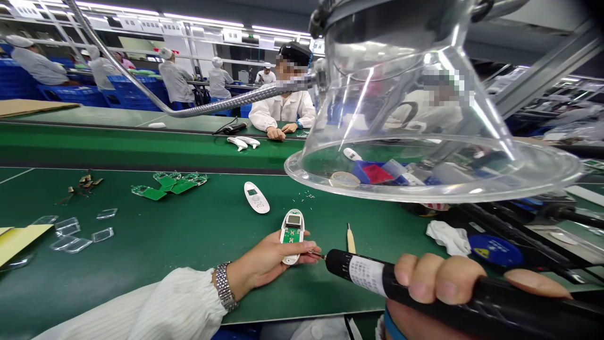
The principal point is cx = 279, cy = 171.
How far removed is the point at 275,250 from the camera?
8.06 inches

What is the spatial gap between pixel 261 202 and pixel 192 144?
46.3cm

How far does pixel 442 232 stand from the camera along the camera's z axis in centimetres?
30.9

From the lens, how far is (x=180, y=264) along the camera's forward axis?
0.237 meters

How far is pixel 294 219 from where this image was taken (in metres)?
0.274

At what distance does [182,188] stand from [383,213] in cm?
49.9

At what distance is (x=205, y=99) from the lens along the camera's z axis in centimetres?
355.5

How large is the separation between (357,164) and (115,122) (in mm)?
1077

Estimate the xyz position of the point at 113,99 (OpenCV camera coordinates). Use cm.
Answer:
(-292.5, -167.6, 260.6)

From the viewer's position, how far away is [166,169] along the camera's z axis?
0.417m

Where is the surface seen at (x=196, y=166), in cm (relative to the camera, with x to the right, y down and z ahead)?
(-24.9, -1.4, 44.6)

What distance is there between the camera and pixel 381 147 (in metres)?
0.775

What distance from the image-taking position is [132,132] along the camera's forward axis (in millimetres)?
566

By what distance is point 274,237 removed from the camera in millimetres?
244

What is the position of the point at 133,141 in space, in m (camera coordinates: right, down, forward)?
(-0.521, -0.137, 0.528)
